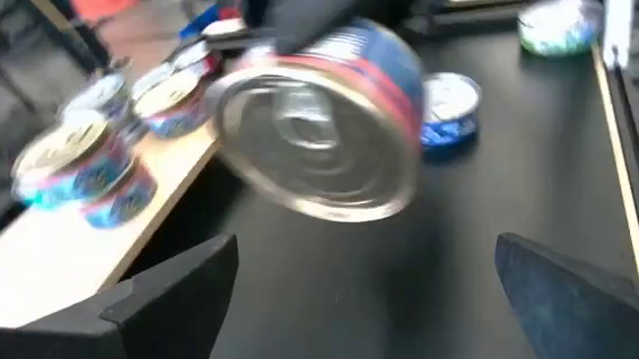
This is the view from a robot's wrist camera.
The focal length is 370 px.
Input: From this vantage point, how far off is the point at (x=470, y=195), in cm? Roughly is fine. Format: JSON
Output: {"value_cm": 32}
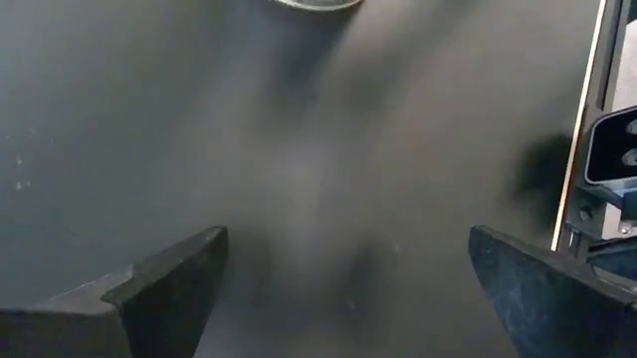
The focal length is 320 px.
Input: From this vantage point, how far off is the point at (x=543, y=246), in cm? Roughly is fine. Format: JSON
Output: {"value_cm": 17}
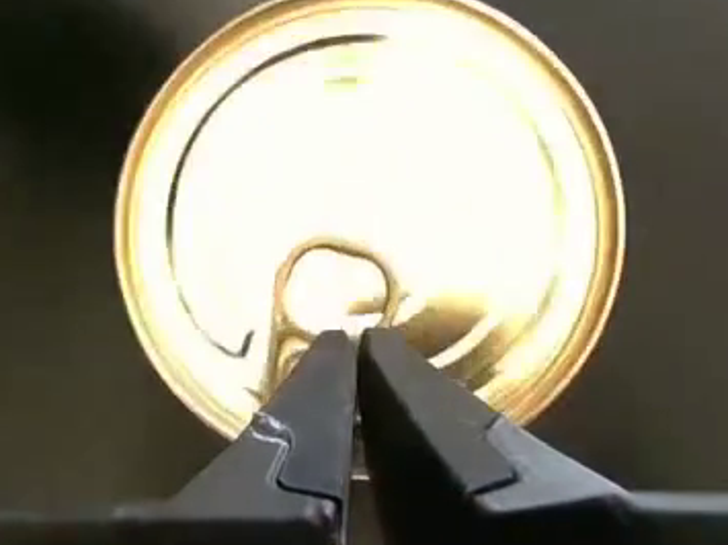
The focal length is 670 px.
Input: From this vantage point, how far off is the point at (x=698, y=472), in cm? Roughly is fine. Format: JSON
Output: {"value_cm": 15}
